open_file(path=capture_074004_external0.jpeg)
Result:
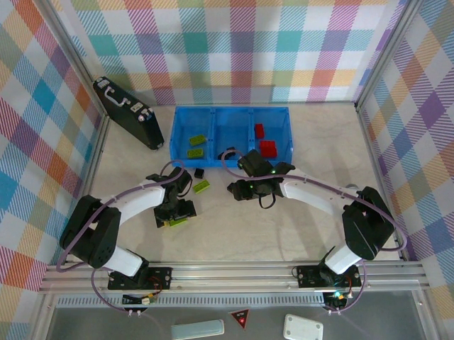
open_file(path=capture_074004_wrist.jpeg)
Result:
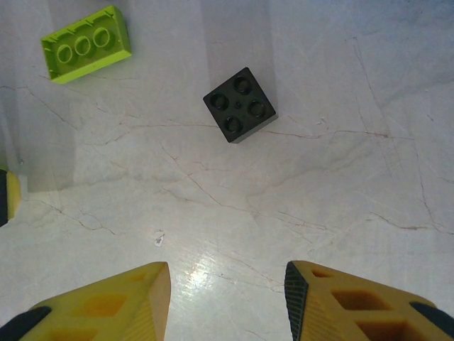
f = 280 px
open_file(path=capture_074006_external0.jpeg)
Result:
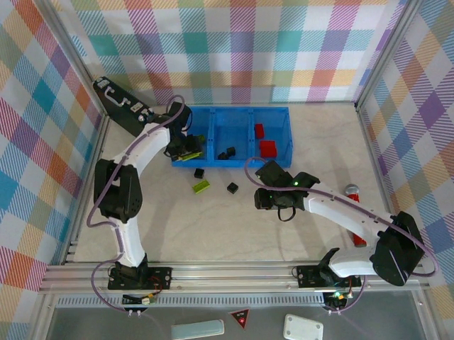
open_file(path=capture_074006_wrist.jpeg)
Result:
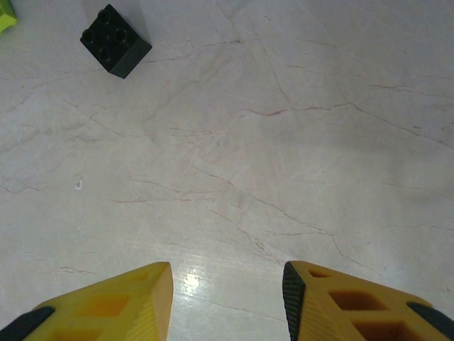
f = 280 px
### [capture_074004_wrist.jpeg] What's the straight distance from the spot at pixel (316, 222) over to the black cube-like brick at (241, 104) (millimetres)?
84

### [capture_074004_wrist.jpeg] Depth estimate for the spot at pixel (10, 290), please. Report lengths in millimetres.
243

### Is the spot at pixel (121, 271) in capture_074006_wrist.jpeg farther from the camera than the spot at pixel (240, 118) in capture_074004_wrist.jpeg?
yep

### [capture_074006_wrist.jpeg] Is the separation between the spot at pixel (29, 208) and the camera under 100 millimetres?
nope

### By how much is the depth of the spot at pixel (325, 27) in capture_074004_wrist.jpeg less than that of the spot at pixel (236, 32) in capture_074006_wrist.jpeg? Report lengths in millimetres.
24

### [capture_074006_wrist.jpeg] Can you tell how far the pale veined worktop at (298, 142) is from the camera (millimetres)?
184

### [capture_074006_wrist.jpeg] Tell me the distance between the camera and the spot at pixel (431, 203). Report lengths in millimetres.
173

